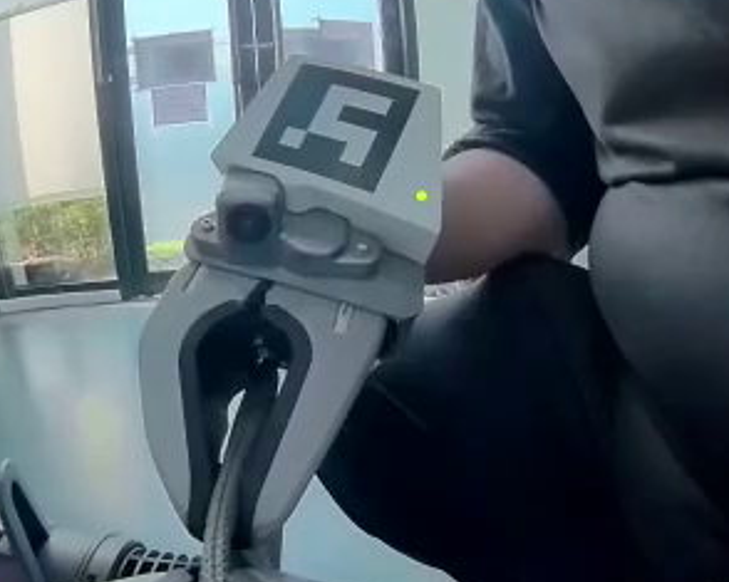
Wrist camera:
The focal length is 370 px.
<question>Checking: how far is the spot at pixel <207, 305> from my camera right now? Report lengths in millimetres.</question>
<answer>The camera is 146 millimetres from the spot at pixel <207, 305>.</answer>
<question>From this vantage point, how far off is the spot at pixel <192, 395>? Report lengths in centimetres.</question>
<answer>Roughly 13.0 centimetres from the viewpoint.</answer>
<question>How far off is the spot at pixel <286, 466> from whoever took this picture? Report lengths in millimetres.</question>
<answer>Roughly 121 millimetres from the viewpoint.</answer>
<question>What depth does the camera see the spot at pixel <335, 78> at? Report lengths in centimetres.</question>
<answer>Close to 16.7 centimetres.</answer>
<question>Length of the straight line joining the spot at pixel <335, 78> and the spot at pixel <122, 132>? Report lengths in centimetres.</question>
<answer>Estimated: 182.2 centimetres.</answer>
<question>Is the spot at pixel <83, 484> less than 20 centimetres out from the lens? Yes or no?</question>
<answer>no</answer>
